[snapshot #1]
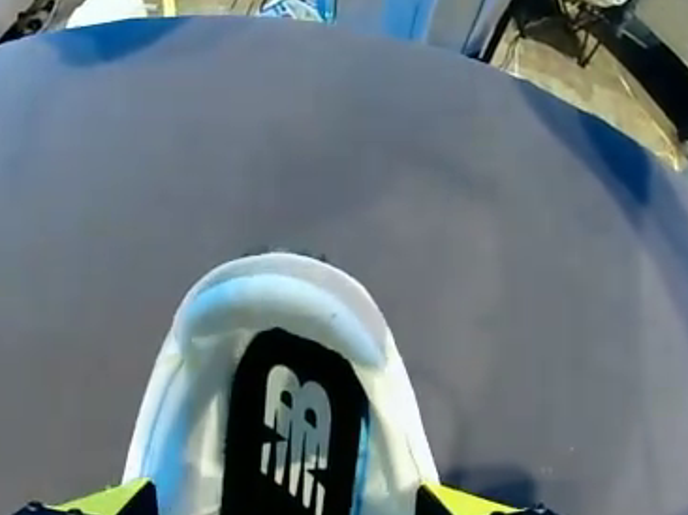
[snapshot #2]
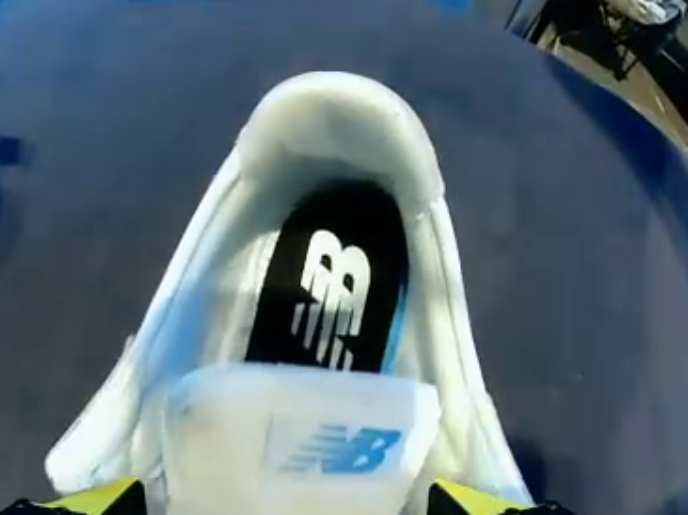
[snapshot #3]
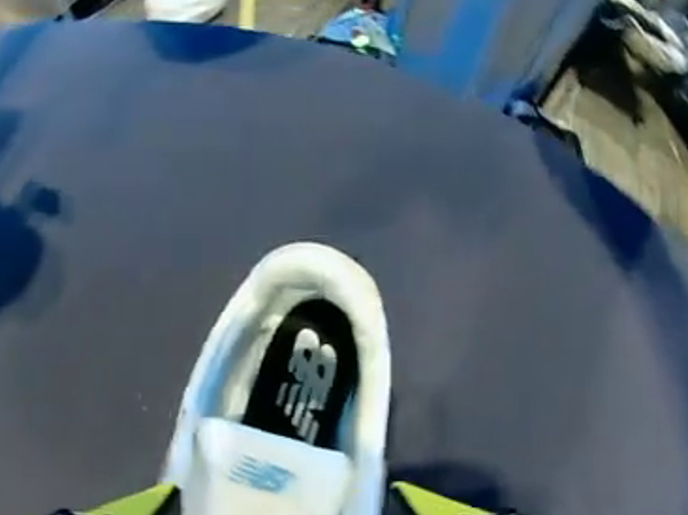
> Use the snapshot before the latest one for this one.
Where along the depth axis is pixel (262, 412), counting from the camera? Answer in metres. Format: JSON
{"answer_m": 0.09}
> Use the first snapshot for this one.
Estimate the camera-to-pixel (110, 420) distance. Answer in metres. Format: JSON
{"answer_m": 0.17}
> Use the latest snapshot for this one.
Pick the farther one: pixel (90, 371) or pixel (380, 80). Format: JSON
{"answer": "pixel (380, 80)"}
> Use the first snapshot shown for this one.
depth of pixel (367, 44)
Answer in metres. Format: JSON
{"answer_m": 0.29}
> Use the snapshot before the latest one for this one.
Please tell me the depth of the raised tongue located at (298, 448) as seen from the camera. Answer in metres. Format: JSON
{"answer_m": 0.09}
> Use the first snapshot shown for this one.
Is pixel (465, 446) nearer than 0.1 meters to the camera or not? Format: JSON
{"answer": false}
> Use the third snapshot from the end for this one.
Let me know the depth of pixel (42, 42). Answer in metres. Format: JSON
{"answer_m": 0.28}
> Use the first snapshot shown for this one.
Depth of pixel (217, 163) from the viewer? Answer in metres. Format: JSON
{"answer_m": 0.23}
